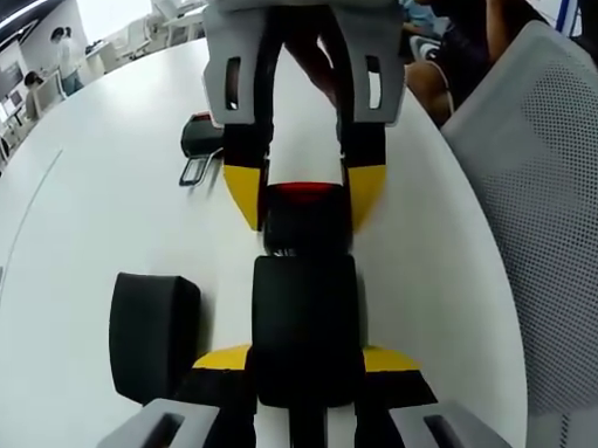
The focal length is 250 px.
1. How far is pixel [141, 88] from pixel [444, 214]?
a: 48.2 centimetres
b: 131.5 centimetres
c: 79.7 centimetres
a: 48.2 centimetres
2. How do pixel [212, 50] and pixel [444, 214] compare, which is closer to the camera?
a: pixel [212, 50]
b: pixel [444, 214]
a: pixel [212, 50]
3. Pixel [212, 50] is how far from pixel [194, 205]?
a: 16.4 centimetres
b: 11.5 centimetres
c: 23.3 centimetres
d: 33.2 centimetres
b: 11.5 centimetres
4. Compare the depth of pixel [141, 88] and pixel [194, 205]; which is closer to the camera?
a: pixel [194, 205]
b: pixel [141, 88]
a: pixel [194, 205]
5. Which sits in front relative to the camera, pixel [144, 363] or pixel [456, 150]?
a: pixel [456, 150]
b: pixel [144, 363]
b: pixel [144, 363]
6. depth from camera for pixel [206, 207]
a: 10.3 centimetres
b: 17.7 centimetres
b: 17.7 centimetres
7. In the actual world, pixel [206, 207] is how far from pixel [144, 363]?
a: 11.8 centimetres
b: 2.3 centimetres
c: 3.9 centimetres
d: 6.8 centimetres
a: 11.8 centimetres
